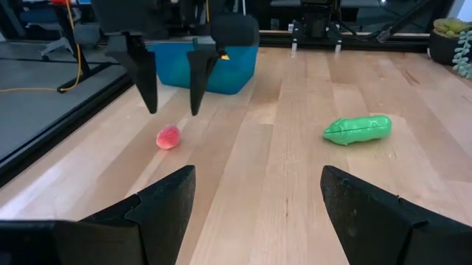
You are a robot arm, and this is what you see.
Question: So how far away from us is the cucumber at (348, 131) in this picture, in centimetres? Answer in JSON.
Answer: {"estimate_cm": 29.3}

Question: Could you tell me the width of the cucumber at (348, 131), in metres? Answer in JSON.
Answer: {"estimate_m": 0.030}

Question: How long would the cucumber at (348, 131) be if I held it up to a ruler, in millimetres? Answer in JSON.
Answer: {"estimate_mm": 83}

